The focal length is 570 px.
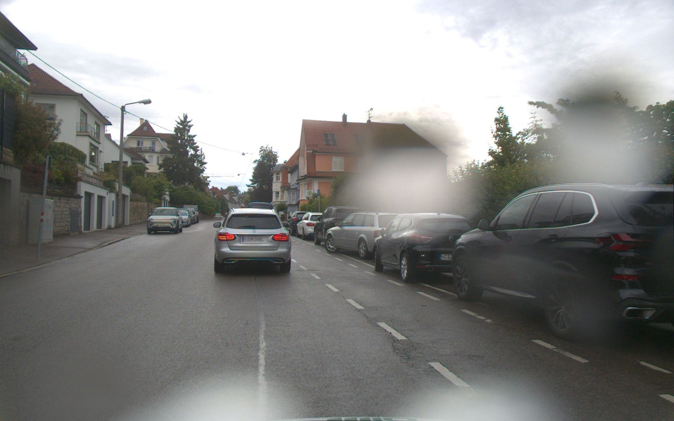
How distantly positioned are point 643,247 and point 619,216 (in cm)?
41

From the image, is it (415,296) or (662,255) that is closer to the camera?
(662,255)

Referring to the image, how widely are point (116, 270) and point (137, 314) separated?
20.9 ft

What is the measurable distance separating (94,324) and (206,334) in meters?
1.80

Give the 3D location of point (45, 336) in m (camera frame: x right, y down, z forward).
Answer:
(-3.50, 1.46, 6.69)

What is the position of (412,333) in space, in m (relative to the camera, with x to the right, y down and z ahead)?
(0.81, 1.39, 6.55)

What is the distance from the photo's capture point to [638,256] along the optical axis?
5.86 metres

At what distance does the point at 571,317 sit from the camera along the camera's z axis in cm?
665

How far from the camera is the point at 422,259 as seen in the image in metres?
11.6

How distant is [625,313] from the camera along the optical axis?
6.39 m

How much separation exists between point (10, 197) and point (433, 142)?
197 feet

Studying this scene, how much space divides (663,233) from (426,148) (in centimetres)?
6863

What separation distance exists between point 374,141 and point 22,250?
189ft

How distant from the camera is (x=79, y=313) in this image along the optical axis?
26.3ft

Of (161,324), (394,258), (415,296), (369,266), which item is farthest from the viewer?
(369,266)

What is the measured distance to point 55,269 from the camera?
1391cm

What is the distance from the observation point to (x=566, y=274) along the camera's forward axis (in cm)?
668

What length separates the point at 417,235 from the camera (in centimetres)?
1179

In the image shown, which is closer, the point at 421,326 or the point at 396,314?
the point at 421,326

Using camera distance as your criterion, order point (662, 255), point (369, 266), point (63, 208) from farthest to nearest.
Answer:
point (63, 208) > point (369, 266) > point (662, 255)

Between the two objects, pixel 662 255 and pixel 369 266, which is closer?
pixel 662 255

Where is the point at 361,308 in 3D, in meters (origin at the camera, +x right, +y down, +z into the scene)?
(0.27, 1.39, 8.11)

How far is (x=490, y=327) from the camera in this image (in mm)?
6922
